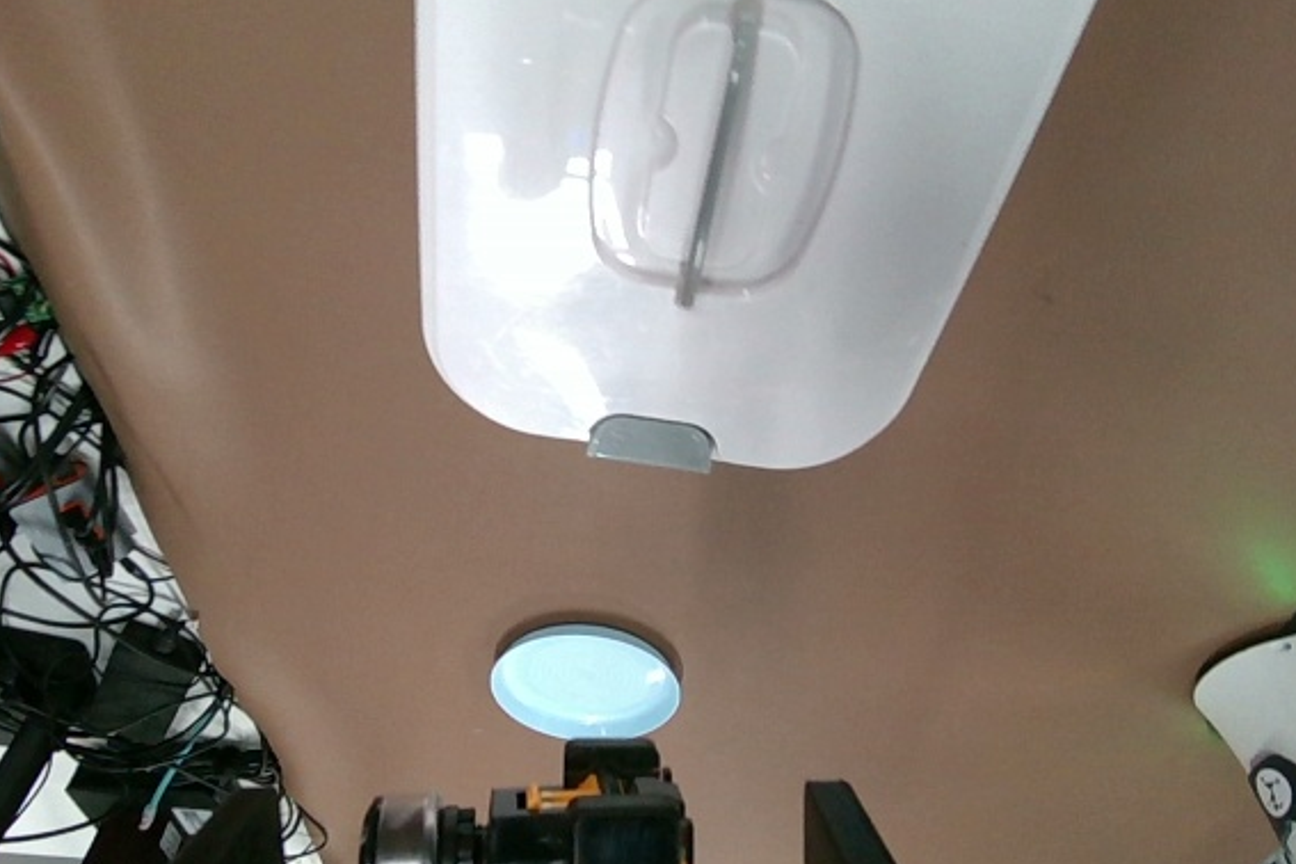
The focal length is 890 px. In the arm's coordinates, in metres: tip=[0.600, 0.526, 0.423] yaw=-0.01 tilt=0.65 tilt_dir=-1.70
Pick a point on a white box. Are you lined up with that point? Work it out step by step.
White box: pixel (734, 181)
Spot straight below the gripper: (628, 166)
Error right in the picture ≈ 0.044 m
Error up in the picture ≈ -0.005 m
Picture right, in the arm's axes = (cos(yaw), sin(yaw)) = (cos(-0.01), sin(-0.01)) = (1.000, -0.010)
Picture up, in the arm's axes = (-sin(yaw), cos(yaw)) = (0.010, 1.000)
Move = error right * picture right + error up * picture up = 0.044 * (1.000, -0.010) + (-0.005) * (0.010, 1.000) = (0.044, -0.005) m
Target = tip + move = (0.600, 0.526) + (0.044, -0.005) = (0.644, 0.521) m
Length of the move = sqrt(0.044^2 + (-0.005)^2) = 0.044 m
Lined up (within 0.02 m)? 0.044 >= 0.02, so no
